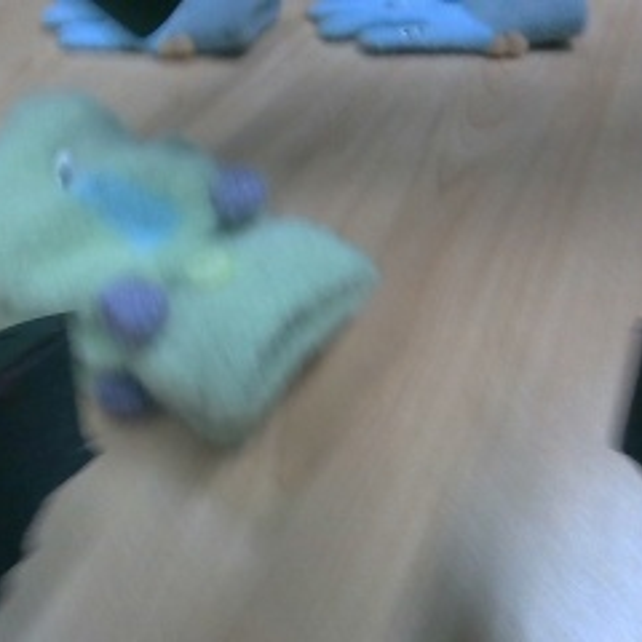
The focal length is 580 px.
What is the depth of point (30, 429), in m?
0.08
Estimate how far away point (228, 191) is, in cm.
15.9
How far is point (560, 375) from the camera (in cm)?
16.0
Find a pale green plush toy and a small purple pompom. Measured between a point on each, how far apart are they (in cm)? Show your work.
Pale green plush toy: pixel (94, 223), depth: about 14.8 cm
Small purple pompom: pixel (239, 191), depth: about 16.0 cm
Offset across the image: about 3.7 cm
Depth offset = 16.0 - 14.8 = 1.2 cm
Total distance = sqrt(offset across the image^2 + depth offset^2) = sqrt(3.7^2 + 1.2^2) = 3.9 cm
